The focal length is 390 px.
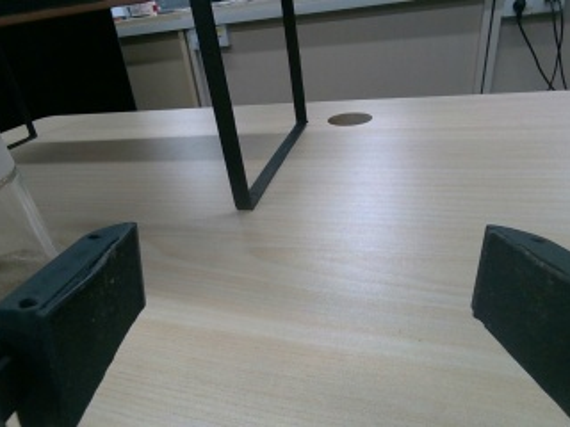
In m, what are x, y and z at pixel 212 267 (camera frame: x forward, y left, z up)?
(0.276, 0.052, -0.039)

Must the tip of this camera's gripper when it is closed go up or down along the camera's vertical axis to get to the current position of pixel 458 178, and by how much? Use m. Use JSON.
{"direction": "up", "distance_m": 0.040}

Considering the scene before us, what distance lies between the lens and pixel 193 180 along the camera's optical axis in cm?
42.1

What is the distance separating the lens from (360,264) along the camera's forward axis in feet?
0.861

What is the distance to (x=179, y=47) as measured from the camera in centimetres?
161.3

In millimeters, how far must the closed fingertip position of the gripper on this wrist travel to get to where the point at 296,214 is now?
220

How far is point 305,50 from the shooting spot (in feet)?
4.649

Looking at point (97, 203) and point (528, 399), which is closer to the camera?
point (528, 399)

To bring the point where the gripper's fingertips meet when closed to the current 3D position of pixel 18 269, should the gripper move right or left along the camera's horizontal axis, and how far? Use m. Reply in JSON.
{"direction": "left", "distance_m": 0.134}

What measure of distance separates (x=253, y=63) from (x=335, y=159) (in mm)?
1205

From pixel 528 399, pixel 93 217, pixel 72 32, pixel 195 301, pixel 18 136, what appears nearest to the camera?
pixel 528 399

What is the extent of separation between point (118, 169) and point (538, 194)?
1.467 feet

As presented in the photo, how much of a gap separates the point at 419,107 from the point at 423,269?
387 mm

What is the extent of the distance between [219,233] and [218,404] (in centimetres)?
15.8

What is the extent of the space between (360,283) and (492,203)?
0.485 feet

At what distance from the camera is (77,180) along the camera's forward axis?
0.461 m

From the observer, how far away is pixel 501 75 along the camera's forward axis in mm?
1280

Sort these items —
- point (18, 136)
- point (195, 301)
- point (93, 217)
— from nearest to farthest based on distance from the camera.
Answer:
point (195, 301)
point (93, 217)
point (18, 136)

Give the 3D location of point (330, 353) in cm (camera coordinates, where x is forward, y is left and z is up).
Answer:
(20.0, -2.3, -7.2)

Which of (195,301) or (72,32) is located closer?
(195,301)

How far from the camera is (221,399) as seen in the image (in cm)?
18.1

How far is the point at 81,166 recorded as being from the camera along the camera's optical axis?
50.9 centimetres

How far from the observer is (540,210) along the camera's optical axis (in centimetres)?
30.1

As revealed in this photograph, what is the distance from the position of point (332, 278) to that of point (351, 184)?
0.464 feet

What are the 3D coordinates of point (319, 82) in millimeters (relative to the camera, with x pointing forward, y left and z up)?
(1462, -129, 492)

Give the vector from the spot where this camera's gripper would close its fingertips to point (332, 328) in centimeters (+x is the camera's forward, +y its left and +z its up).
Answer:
(10.2, -2.1, -5.5)
